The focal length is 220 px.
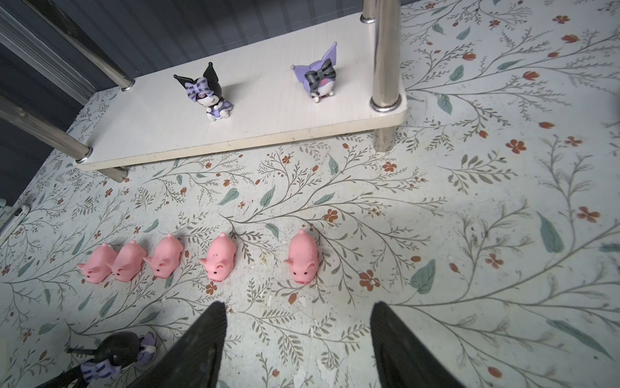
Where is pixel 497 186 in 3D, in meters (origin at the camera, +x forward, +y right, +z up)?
(0.219, 0.201, 0.003)

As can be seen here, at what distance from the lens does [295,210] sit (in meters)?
0.272

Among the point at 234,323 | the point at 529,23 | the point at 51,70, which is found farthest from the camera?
the point at 51,70

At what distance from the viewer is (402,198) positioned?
0.792ft

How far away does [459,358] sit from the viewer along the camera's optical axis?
0.171 m

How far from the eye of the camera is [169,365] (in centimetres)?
6.2

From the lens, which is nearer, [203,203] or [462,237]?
[462,237]

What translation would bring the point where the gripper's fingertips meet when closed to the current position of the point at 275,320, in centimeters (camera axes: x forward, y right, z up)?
(12.7, -2.3, -7.5)

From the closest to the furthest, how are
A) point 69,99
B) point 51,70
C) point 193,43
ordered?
point 193,43 < point 51,70 < point 69,99

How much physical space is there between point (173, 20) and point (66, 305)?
0.551 meters

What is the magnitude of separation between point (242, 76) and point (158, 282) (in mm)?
291

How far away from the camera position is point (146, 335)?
240 millimetres

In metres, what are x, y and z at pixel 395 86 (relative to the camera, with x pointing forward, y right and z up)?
(0.202, 0.090, 0.089)

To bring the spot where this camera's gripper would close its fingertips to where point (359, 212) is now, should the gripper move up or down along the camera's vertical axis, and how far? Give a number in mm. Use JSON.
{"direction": "up", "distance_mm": 25}

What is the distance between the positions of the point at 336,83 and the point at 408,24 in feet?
0.772

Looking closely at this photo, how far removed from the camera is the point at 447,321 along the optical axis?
183 millimetres

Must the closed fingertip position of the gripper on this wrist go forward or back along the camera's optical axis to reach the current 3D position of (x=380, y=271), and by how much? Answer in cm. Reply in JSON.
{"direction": "forward", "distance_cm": 12.0}

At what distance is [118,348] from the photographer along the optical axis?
0.676ft

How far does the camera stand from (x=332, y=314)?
21.0cm

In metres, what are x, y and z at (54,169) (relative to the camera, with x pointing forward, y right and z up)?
(0.494, -0.557, 0.042)

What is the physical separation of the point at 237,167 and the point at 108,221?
0.788 ft

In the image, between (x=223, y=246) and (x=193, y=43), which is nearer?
(x=223, y=246)

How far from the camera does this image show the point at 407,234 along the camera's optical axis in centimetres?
22.3

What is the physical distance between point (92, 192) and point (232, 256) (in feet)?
1.175

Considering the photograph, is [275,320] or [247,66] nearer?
[275,320]

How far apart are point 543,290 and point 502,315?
3.8 cm

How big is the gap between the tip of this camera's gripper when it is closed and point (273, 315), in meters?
0.151
